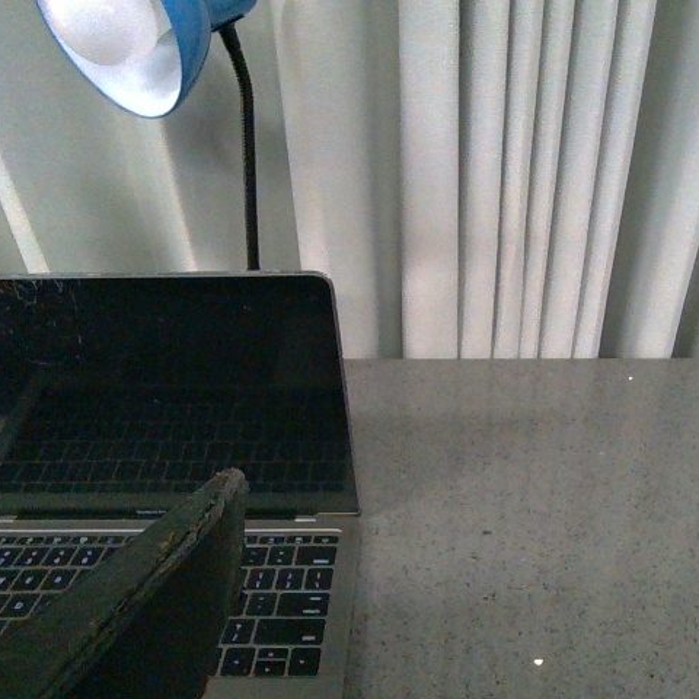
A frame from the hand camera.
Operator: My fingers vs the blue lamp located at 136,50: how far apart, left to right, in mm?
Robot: left 182
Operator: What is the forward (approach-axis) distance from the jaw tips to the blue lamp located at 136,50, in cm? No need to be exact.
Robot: 31
